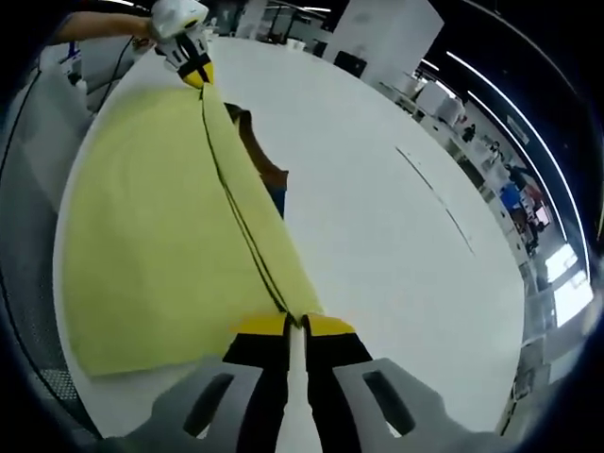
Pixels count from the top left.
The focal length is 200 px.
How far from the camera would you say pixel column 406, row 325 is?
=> 14.9 cm
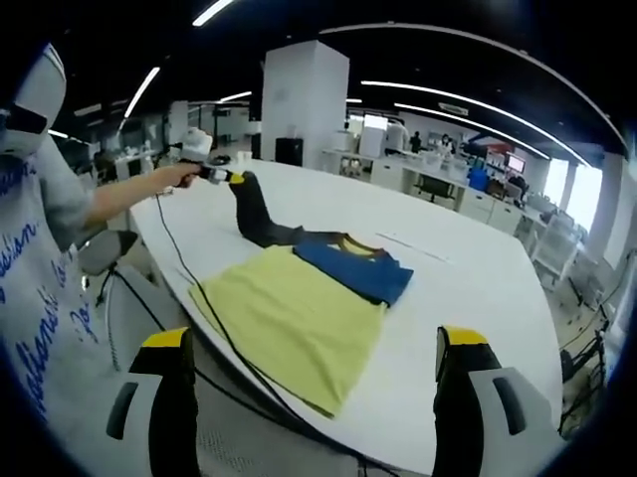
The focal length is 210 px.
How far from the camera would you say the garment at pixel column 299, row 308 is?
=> 38.2 cm
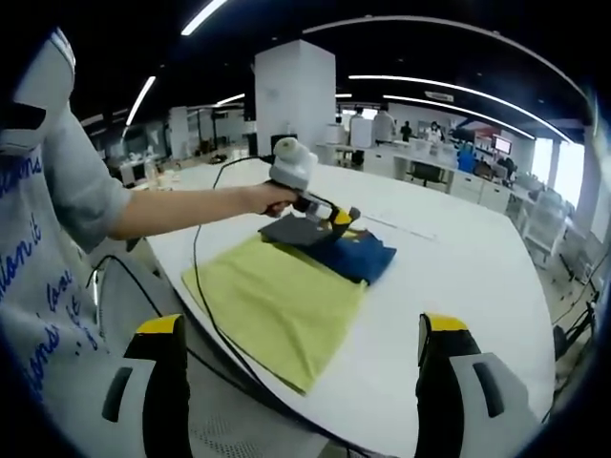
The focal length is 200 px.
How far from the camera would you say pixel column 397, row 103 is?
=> 528.7 cm
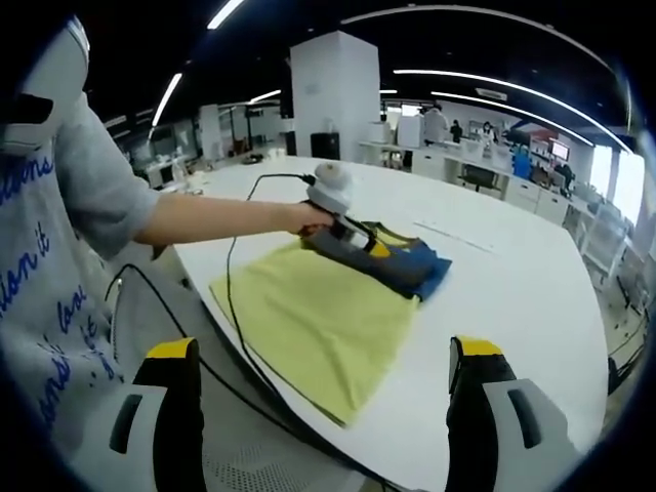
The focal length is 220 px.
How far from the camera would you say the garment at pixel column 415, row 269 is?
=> 41.5 cm
